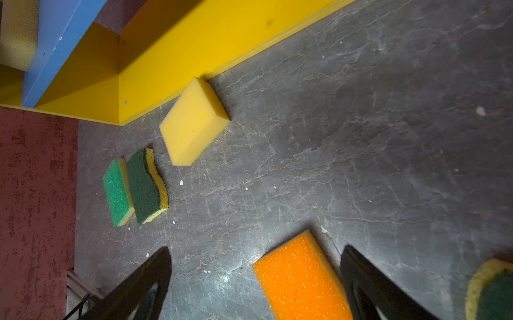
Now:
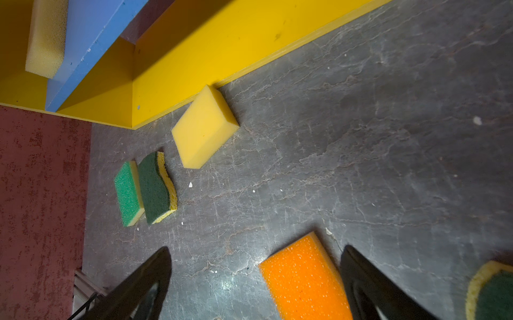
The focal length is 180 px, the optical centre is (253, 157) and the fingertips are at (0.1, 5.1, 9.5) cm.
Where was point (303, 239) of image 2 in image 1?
[298, 239]
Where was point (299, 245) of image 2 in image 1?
[293, 245]
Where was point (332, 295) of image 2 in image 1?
[328, 296]
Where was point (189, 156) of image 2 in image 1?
[178, 153]
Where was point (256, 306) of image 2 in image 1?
[251, 306]
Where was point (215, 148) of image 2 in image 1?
[206, 144]
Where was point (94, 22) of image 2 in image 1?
[64, 7]
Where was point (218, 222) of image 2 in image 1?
[210, 221]
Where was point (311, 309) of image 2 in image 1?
[306, 310]
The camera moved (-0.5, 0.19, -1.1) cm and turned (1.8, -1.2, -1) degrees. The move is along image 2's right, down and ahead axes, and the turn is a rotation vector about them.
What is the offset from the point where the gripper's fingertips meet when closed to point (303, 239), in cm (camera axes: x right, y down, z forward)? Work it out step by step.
Match in image 1: (298, 239)
Lens distortion: small
With the camera's turn undone = (298, 239) rotated by (-1.8, 1.2, 1) degrees = (301, 247)
Shift in y = 247 - 239 = 8 px, too small to triangulate
Depth: about 17.5 cm
Right of the camera: about 4.9 cm
Down from the camera: about 7.5 cm
From the fingertips = (right, down, depth) - fingertips = (4.9, 7.5, 17.5) - (0.1, 5.1, 9.5) = (4.8, 2.4, 8.0) cm
Between the fingers? no
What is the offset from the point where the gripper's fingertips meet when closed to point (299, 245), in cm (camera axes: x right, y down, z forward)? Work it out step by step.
Match in image 1: (293, 245)
Lens distortion: small
With the camera's turn undone = (293, 245) rotated by (-1.8, 1.2, 1) degrees = (296, 253)
Shift in y = 253 - 245 = 8 px, too small to triangulate
Depth: about 17.6 cm
Right of the camera: about 4.5 cm
Down from the camera: about 8.1 cm
From the fingertips = (right, down, depth) - fingertips = (4.5, 8.1, 17.6) - (0.1, 5.1, 9.5) = (4.4, 3.0, 8.1) cm
Between the fingers? no
